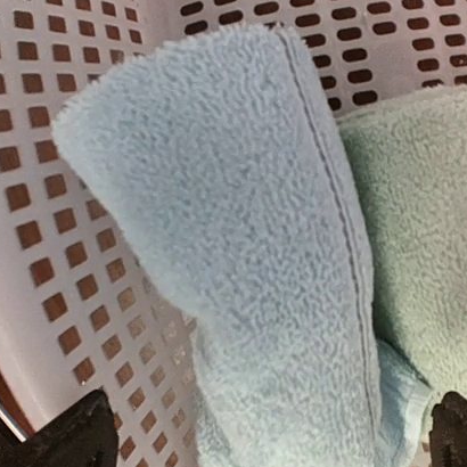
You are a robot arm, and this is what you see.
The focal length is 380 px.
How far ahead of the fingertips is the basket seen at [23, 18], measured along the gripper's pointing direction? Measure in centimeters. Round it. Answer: 4 cm
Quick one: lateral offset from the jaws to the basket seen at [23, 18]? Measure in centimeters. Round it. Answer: Left: 8 cm
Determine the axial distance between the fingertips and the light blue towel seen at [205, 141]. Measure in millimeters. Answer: 23 mm
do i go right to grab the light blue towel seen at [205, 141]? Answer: No
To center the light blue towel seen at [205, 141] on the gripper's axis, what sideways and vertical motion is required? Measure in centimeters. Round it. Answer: Left: 2 cm and up: 7 cm
